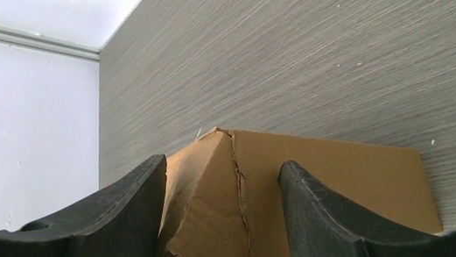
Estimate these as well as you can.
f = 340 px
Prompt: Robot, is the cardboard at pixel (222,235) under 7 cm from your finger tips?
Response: yes

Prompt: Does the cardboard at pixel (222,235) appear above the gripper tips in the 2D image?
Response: no

